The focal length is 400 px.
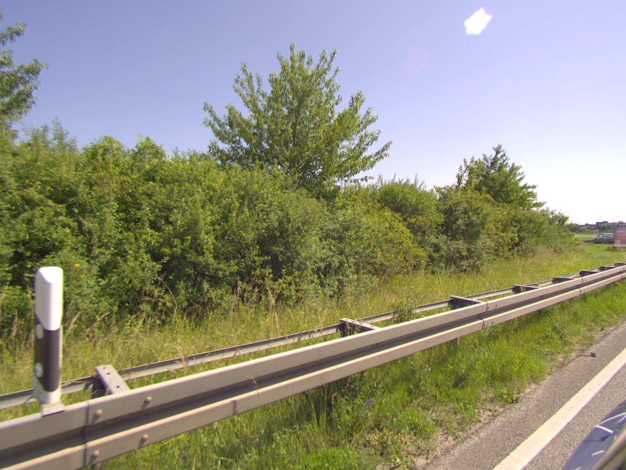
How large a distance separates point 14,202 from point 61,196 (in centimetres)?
87

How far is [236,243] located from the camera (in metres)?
6.93

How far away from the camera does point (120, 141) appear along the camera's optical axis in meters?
6.87

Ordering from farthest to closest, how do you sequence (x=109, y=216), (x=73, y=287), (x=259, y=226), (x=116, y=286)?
(x=259, y=226) → (x=109, y=216) → (x=116, y=286) → (x=73, y=287)

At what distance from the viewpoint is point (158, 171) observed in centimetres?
738

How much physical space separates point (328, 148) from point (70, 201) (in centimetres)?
738

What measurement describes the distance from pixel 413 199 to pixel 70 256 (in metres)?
10.7

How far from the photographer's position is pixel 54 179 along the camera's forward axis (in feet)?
17.9

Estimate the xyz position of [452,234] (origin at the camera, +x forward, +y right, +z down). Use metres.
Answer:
(14.18, 4.89, -0.01)

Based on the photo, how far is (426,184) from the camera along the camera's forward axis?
508 inches

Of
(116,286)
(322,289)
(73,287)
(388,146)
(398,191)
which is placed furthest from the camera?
(398,191)

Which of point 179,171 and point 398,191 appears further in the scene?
point 398,191

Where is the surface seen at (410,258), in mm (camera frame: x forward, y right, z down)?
(12141, 2928, 678)

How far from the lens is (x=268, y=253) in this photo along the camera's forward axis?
7.77 meters

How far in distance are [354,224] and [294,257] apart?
2.61 metres

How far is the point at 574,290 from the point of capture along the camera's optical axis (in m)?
6.95

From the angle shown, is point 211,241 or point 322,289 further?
point 322,289

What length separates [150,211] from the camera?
633 centimetres

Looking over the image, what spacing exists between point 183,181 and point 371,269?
507cm

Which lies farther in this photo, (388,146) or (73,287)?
(388,146)

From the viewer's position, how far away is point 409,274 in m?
10.4

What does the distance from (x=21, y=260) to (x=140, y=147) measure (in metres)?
3.07

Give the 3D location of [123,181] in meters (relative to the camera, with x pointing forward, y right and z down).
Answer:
(6.36, -3.13, -0.85)
